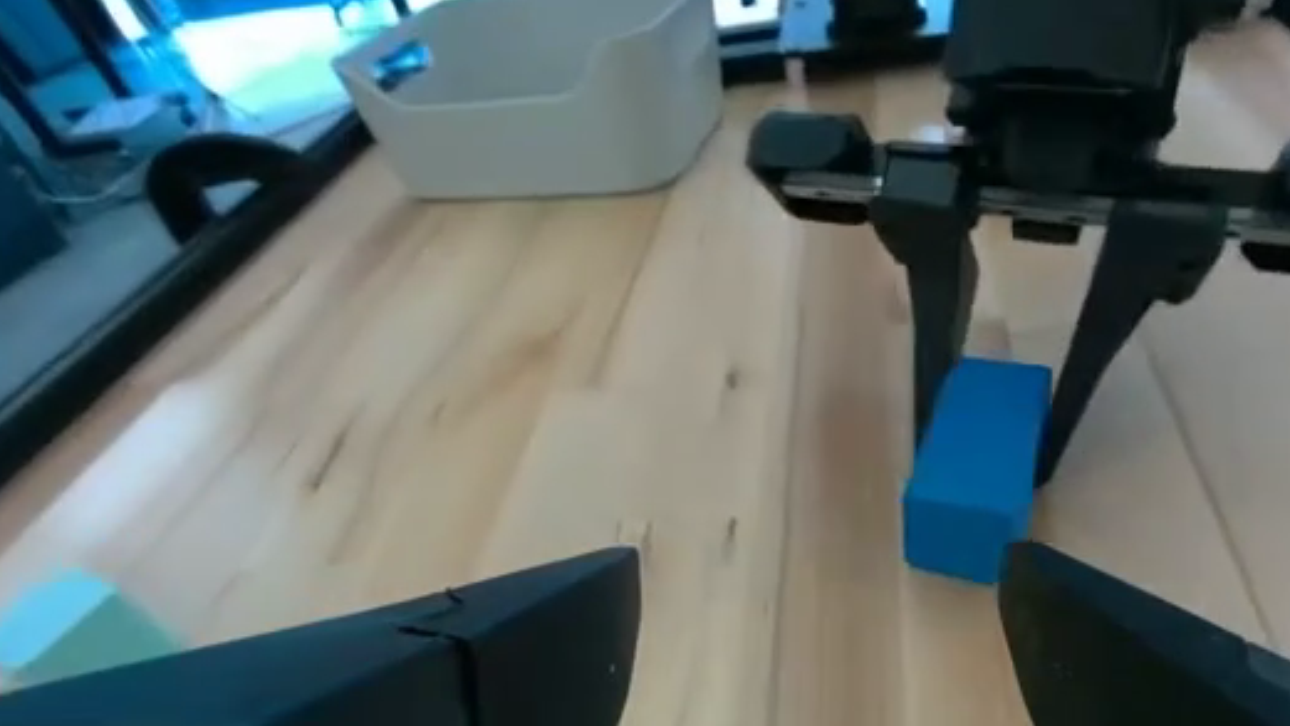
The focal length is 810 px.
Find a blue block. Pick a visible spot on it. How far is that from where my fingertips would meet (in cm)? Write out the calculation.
Where the fingertips would meet: at (818, 582), depth: about 11.0 cm
Blue block: at (969, 491), depth: about 20.7 cm
Forward = object depth - fingertip depth = 20.7 - 11.0 = 9.7 cm
Right of the fingertips: about 4.8 cm
Down from the fingertips: about -0.6 cm
Straight-line distance = sqrt(forward^2 + right^2 + down^2) = sqrt(9.7^2 + 4.8^2 + (-0.6)^2) = 10.8 cm
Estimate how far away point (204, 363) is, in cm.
37.5
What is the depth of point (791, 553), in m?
0.24
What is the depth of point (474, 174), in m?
0.45
